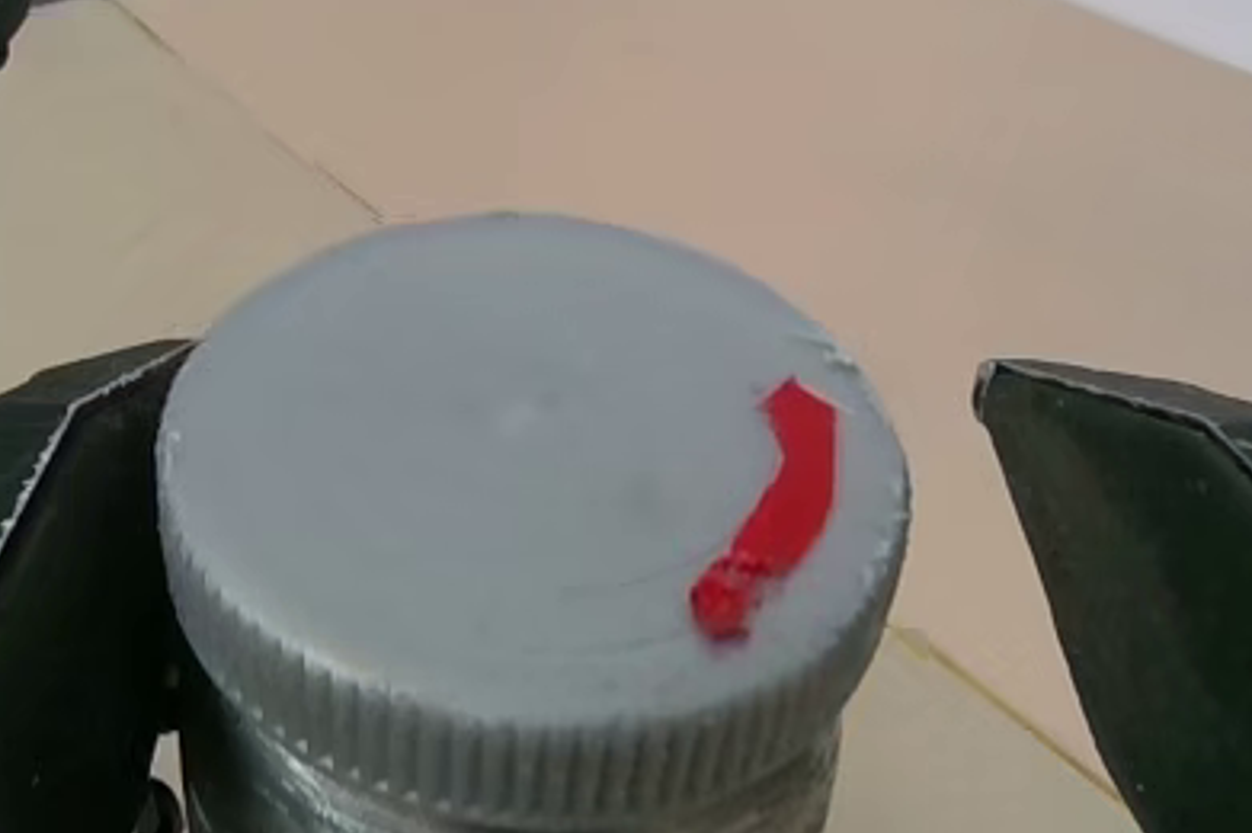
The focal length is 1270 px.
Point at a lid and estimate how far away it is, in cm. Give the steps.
Position in the image: (526, 498)
Endpoints: (164, 520), (904, 520)
Apparent size = 904 − 164 = 740 px
Physical size ≈ 4.4 cm
Distance = focal length × physical size ÷ apparent size = 1270 × 4.4 ÷ 740 = 7.6 cm
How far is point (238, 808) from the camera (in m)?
0.075
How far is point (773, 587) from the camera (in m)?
0.070
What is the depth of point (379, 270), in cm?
8.7
